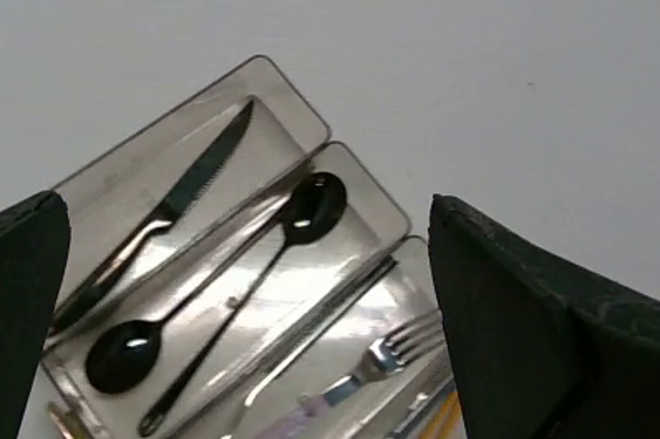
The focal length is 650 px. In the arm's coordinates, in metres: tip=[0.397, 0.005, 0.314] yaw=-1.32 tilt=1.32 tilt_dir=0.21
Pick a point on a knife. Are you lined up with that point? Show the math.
Knife: at (194, 181)
Spot straight below the gripper: (181, 350)
Gap right in the picture ≈ 0.003 m
Gap up in the picture ≈ 0.115 m
Picture right, in the arm's axes = (cos(yaw), sin(yaw)) = (cos(-1.32), sin(-1.32)) = (0.248, -0.969)
Picture up, in the arm's axes = (-sin(yaw), cos(yaw)) = (0.969, 0.248)
Move = gap right × picture right + gap up × picture up = 0.003 × (0.248, -0.969) + 0.115 × (0.969, 0.248) = (0.112, 0.026) m
New position = tip + move = (0.397, 0.005) + (0.112, 0.026) = (0.509, 0.031) m
Length of the move = √(0.112² + 0.026²) = 0.115 m
Lined up (within 0.02 m)? 0.115 ≥ 0.02, so no
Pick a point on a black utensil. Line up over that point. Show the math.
Black utensil: at (312, 211)
Spot straight below the gripper: (181, 350)
Gap right in the picture ≈ 0.085 m
Gap up in the picture ≈ 0.094 m
Picture right, in the arm's axes = (cos(yaw), sin(yaw)) = (cos(-1.32), sin(-1.32)) = (0.248, -0.969)
Picture up, in the arm's axes = (-sin(yaw), cos(yaw)) = (0.969, 0.248)
Move = gap right × picture right + gap up × picture up = 0.085 × (0.248, -0.969) + 0.094 × (0.969, 0.248) = (0.112, -0.059) m
New position = tip + move = (0.397, 0.005) + (0.112, -0.059) = (0.509, -0.054) m
Length of the move = √(0.112² + (-0.059)²) = 0.127 m
Lined up to begin with (within 0.02 m)? 0.127 ≥ 0.02, so no
